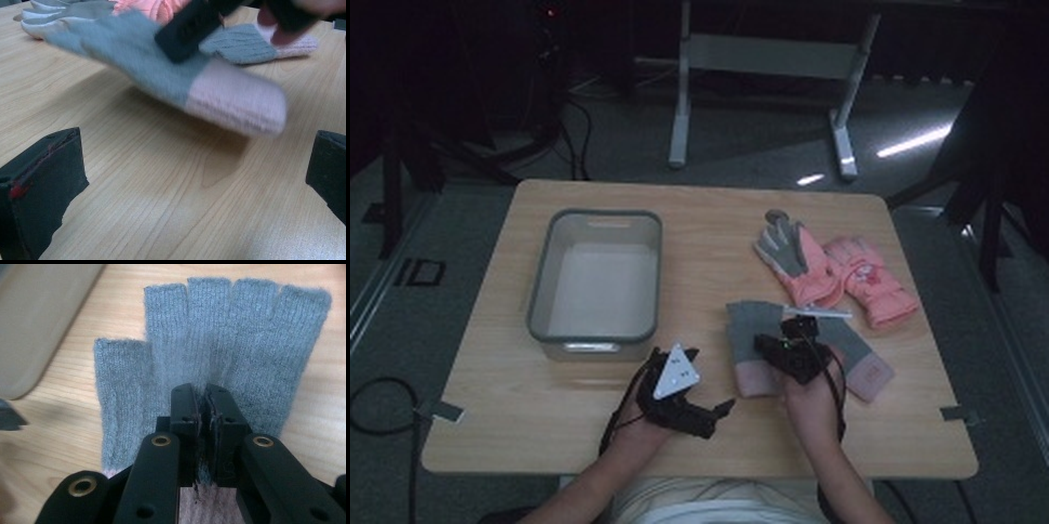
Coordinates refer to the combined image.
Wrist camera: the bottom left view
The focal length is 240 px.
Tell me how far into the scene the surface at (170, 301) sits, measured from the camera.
~4.4in.
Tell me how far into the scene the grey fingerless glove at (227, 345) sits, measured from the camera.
~4.3in.
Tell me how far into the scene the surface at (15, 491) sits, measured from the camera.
~6.9in.
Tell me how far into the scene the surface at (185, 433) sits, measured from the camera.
~2.9in.
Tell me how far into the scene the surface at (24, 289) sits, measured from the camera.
~7.3in.
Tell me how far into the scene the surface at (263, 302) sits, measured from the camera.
~4.1in.
